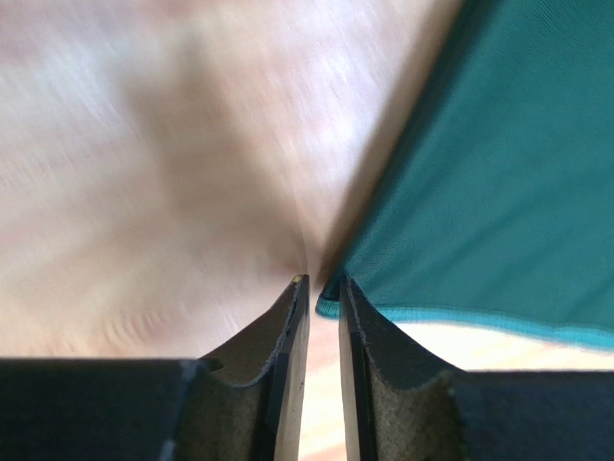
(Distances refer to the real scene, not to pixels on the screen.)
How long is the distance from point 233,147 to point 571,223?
14.9 centimetres

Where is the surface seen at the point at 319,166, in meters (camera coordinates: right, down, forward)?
(0.004, -0.021, 0.136)

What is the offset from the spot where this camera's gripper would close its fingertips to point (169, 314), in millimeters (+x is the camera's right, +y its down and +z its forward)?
(-56, 10, 3)

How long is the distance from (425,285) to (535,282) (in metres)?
0.060

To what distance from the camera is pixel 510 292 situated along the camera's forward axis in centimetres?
19.0

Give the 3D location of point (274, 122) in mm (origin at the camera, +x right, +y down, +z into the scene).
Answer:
(-10, -32, 125)

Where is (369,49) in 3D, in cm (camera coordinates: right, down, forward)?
(1.9, -5.3, 12.1)

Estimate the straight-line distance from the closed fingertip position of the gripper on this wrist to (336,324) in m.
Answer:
0.032

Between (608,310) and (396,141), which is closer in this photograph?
(396,141)

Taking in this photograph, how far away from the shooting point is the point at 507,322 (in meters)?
0.201

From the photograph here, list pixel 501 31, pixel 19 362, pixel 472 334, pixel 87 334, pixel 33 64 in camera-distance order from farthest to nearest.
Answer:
pixel 472 334
pixel 87 334
pixel 501 31
pixel 33 64
pixel 19 362

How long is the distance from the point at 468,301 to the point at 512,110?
0.087 metres

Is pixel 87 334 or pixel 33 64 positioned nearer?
pixel 33 64

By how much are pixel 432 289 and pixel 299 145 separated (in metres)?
0.088

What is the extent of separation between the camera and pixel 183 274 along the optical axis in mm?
144

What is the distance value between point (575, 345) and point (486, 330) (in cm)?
7.2

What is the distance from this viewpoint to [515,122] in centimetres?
14.2

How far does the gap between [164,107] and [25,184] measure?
0.044 metres

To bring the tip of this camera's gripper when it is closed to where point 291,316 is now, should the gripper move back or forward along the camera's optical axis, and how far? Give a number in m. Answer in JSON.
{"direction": "back", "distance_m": 0.045}

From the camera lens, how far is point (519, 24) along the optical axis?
126 mm

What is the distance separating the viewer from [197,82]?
115mm

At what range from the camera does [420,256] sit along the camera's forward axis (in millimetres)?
163

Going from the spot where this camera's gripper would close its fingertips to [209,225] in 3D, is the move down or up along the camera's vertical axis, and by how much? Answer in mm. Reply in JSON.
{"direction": "up", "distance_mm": 22}

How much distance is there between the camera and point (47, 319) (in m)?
0.141

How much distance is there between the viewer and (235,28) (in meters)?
0.110

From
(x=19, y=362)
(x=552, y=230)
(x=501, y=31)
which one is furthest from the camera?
(x=552, y=230)

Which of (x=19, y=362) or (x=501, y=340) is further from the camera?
(x=501, y=340)
